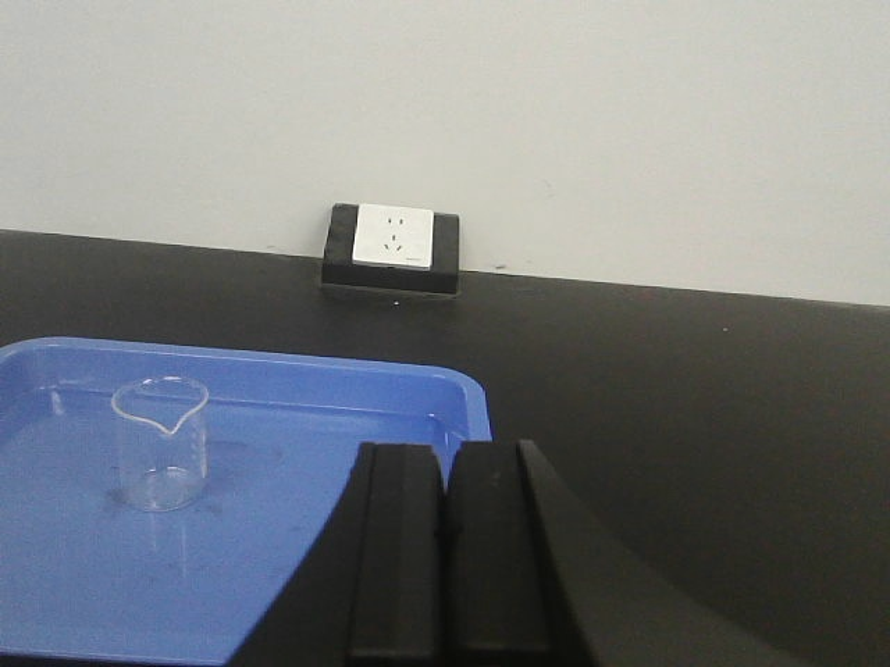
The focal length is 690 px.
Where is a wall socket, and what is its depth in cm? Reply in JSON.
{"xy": [397, 236], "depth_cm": 77.8}
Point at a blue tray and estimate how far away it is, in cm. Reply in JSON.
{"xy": [251, 563], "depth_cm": 35.9}
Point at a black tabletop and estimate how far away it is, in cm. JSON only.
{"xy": [696, 418], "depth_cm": 55.6}
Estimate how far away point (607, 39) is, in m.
0.757
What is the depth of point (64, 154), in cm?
79.0
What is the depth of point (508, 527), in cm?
9.4
